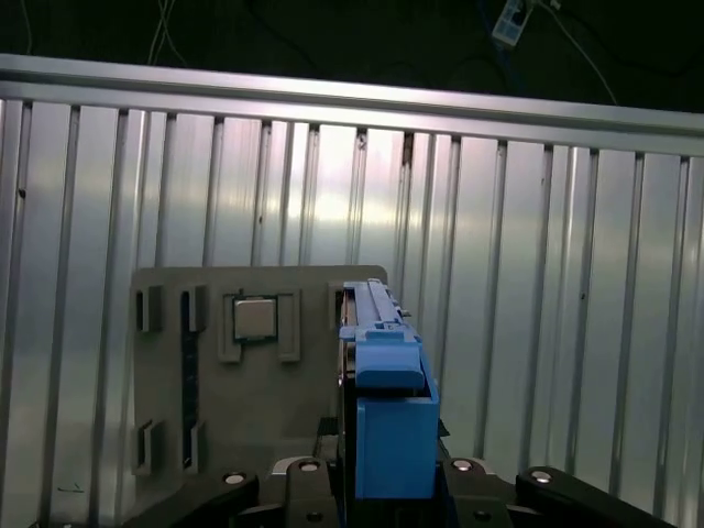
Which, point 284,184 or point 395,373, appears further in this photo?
point 284,184

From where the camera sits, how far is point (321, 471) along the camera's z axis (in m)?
0.108

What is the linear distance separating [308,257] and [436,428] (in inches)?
10.43

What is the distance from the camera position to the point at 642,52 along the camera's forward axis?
1.220 metres

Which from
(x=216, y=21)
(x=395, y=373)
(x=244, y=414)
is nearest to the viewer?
(x=395, y=373)

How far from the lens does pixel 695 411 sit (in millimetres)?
374

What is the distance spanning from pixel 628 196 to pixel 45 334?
1.671ft

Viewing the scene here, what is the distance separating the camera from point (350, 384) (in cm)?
12.4

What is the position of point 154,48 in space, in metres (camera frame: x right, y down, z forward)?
(-0.533, -0.603, 1.184)

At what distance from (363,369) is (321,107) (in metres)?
0.303

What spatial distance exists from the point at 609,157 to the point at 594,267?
9.6 cm

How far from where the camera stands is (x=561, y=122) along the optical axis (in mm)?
372

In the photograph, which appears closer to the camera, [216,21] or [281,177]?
[281,177]

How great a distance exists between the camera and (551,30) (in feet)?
3.960

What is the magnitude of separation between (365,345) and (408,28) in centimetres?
128.0

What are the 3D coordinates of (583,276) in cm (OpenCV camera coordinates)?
(20.3, 0.7, 37.5)

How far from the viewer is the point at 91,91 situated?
0.361 metres

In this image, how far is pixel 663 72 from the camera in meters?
1.223

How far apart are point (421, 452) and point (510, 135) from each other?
32.6 centimetres

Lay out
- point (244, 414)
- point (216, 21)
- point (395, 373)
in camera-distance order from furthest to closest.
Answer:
point (216, 21), point (244, 414), point (395, 373)

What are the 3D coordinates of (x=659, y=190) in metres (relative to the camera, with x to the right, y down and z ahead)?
(0.269, -0.068, 0.374)

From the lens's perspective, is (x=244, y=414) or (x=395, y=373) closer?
(x=395, y=373)

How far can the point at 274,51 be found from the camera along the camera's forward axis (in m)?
1.184
